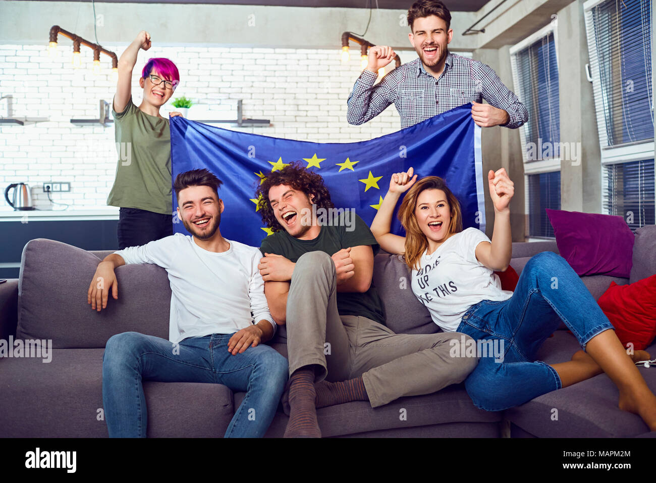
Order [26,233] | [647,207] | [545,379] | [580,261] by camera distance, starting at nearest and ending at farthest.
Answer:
[545,379], [580,261], [647,207], [26,233]

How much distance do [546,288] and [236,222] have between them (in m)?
1.44

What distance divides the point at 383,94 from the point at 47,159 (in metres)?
4.11

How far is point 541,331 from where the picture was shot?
1.62 meters

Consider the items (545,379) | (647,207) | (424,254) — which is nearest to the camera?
(545,379)

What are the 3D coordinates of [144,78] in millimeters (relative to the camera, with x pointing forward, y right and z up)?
(2479, -906, 807)

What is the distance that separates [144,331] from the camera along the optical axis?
6.40 feet

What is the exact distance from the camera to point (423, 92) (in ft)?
8.48

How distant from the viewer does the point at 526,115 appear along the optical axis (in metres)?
2.48

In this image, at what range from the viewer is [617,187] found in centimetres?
347

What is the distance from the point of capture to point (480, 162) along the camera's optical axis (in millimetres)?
2420

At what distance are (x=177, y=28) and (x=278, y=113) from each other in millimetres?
1375

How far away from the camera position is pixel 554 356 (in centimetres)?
182

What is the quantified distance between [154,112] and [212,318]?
1326 millimetres

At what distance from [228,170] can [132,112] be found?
0.57 m

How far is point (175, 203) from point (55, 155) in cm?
362

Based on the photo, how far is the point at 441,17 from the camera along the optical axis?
7.93 feet

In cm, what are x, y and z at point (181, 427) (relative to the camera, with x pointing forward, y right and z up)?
(148, -43, -55)

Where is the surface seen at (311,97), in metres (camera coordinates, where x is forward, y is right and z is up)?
(5.70, -0.19, 1.64)

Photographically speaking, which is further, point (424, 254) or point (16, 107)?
point (16, 107)

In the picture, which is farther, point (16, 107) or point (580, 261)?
point (16, 107)

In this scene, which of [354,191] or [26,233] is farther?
[26,233]

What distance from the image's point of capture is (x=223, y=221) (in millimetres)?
2402
